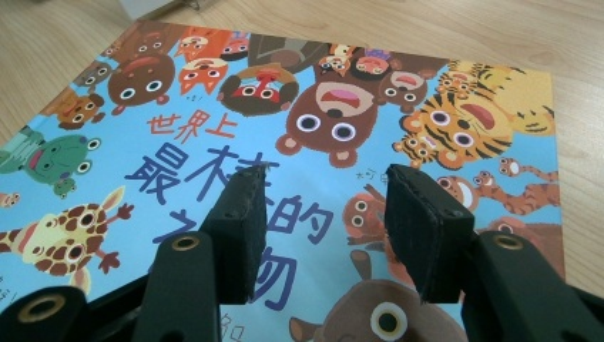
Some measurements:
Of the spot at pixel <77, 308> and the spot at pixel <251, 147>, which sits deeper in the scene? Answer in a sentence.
Measured from the camera, the farther of the spot at pixel <77, 308> and the spot at pixel <251, 147> is the spot at pixel <251, 147>.
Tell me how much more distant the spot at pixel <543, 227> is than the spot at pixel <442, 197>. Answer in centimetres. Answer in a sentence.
Relative to the camera, the spot at pixel <543, 227> is deeper than the spot at pixel <442, 197> by 3.8 centimeters.
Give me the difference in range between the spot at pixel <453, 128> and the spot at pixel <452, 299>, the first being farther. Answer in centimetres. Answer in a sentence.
Depth-wise, the spot at pixel <453, 128> exceeds the spot at pixel <452, 299> by 7.0 centimeters.
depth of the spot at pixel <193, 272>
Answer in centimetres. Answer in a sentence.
The distance between the lens and the spot at pixel <193, 272> is 5.8 centimeters.
